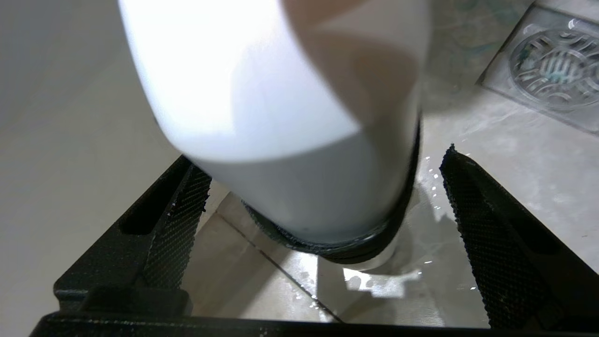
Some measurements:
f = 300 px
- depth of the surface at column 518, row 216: 8.2 centimeters
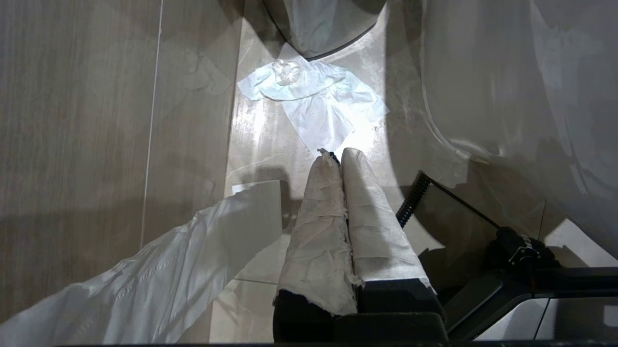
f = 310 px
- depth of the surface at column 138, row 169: 32.2 centimeters
